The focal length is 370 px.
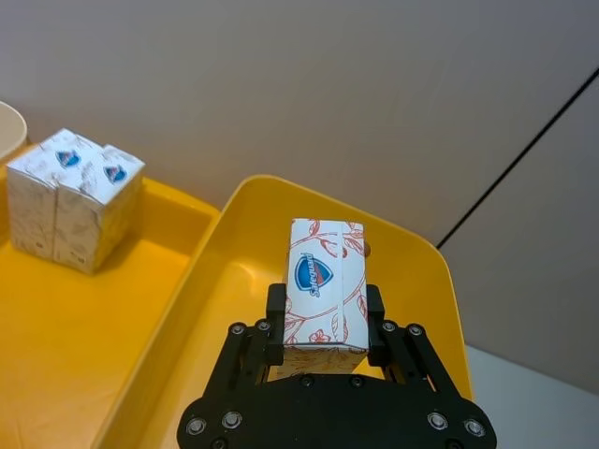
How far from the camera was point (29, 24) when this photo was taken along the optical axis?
11.17 inches

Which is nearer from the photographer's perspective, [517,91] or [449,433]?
[449,433]

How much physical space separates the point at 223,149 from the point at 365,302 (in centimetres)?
22.1

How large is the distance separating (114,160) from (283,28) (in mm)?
166

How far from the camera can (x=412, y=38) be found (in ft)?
0.800

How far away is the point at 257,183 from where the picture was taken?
12.95 inches

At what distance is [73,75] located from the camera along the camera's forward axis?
0.304 meters

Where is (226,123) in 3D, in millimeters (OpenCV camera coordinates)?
(-63, -85, 310)

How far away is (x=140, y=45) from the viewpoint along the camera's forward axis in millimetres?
279

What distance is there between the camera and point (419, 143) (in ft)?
0.957

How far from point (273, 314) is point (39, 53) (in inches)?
12.02

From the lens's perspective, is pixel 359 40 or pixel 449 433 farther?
pixel 359 40

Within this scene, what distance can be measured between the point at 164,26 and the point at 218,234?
0.158 meters

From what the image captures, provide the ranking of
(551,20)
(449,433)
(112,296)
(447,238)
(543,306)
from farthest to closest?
(543,306) → (447,238) → (112,296) → (551,20) → (449,433)

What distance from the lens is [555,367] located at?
44.0 centimetres

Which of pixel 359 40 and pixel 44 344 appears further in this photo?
pixel 44 344

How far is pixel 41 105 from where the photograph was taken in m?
0.329

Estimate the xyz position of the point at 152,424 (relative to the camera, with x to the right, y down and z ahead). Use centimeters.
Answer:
(-10.9, 14.7, 26.7)

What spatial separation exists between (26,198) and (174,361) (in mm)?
167

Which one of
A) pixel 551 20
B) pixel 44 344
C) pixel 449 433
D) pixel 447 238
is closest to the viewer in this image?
pixel 449 433

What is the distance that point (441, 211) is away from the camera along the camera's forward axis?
1.083 ft

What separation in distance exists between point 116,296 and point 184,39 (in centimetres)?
22.2

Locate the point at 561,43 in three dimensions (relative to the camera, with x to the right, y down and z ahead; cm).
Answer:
(16.4, -11.5, 23.1)
